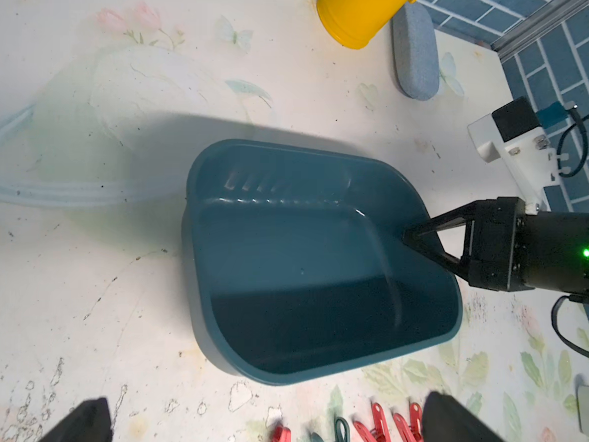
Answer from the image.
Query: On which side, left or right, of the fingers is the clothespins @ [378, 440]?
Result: right
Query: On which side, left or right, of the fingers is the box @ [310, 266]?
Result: right
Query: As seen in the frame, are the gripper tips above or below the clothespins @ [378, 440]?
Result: above
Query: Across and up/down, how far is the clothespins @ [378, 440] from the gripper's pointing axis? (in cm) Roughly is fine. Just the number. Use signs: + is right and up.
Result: 10, -24
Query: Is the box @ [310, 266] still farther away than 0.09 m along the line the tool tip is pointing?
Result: yep
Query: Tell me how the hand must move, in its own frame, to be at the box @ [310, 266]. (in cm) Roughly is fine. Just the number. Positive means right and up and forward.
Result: 4, -10, 20
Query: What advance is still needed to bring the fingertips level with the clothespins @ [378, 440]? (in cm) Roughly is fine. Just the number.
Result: 13
